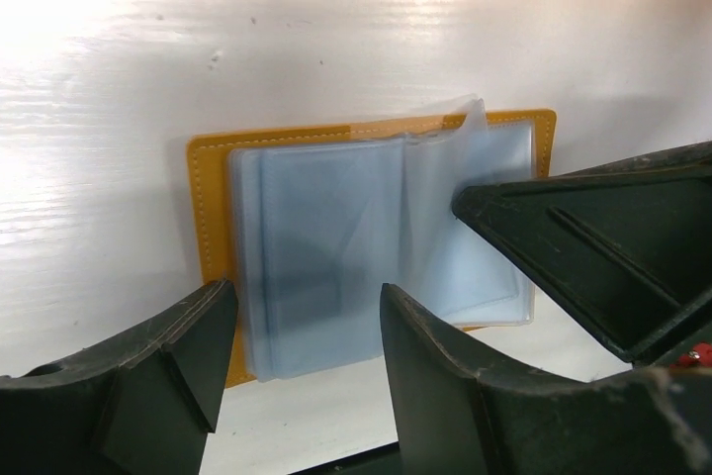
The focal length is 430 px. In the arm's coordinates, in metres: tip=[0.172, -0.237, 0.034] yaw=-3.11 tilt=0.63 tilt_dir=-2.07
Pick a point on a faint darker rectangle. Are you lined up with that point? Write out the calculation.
Faint darker rectangle: at (305, 291)
Spot straight below the gripper: (295, 274)
Gap right in the image ≈ 0.004 m
Gap up in the image ≈ -0.007 m
Image right, in the arm's axes = (cos(yaw), sin(yaw)) = (cos(-3.11), sin(-3.11)) = (-1.000, -0.032)
Image up, in the arm's axes = (-sin(yaw), cos(yaw)) = (0.032, -1.000)
Move = gap right × image right + gap up × image up = 0.004 × (-1.000, -0.032) + (-0.007) × (0.032, -1.000) = (-0.004, 0.007) m
Target = tip + move = (0.172, -0.237) + (-0.004, 0.007) = (0.168, -0.230) m
Distance to move = √((-0.004)² + 0.007²) = 0.008 m
Lined up (within 0.02 m)? 0.008 < 0.02, so yes
